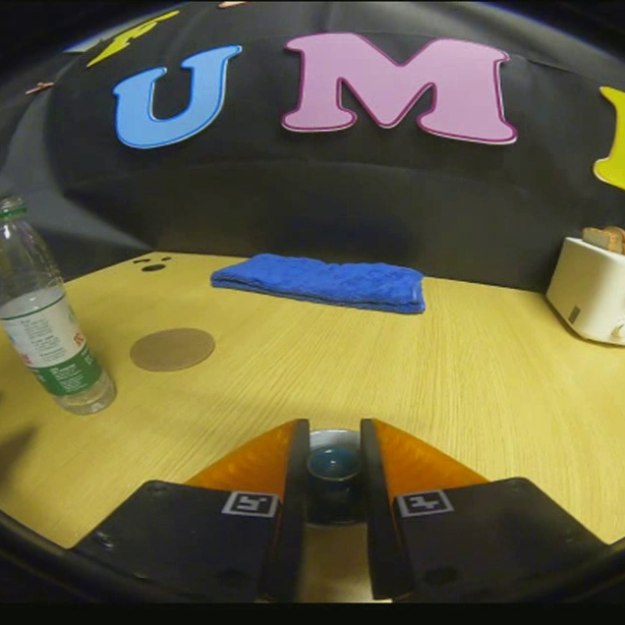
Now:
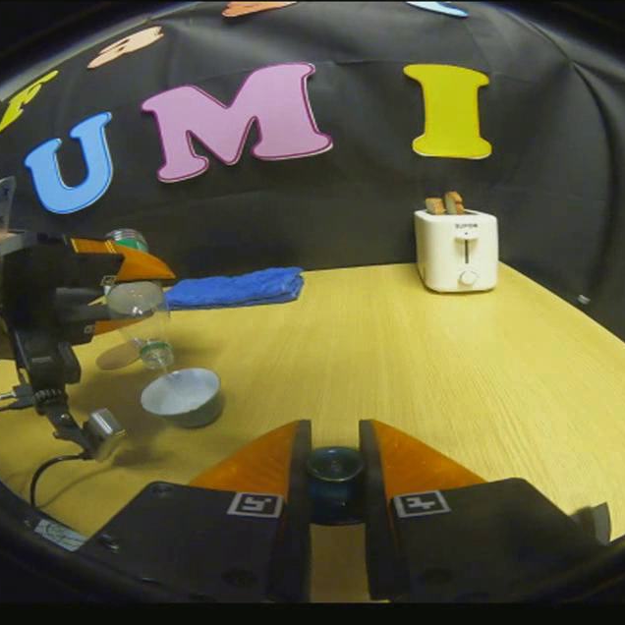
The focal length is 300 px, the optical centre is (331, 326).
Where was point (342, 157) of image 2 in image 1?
[514, 156]
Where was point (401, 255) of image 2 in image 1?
[532, 281]
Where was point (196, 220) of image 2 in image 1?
[310, 182]
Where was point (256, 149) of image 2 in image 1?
[424, 119]
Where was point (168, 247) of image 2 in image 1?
[261, 210]
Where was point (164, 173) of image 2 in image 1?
[292, 119]
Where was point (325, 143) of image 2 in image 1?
[509, 135]
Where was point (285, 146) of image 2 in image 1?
[460, 125]
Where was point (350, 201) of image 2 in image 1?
[507, 216]
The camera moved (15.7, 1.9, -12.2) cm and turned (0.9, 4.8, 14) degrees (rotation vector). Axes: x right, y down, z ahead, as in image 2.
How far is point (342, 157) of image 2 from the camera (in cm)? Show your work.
Match in image 1: (514, 156)
Lens distortion: too large to triangulate
Estimated depth: about 45.6 cm
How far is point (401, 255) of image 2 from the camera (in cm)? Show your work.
Match in image 1: (532, 281)
Lens distortion: too large to triangulate
Estimated depth: about 60.6 cm
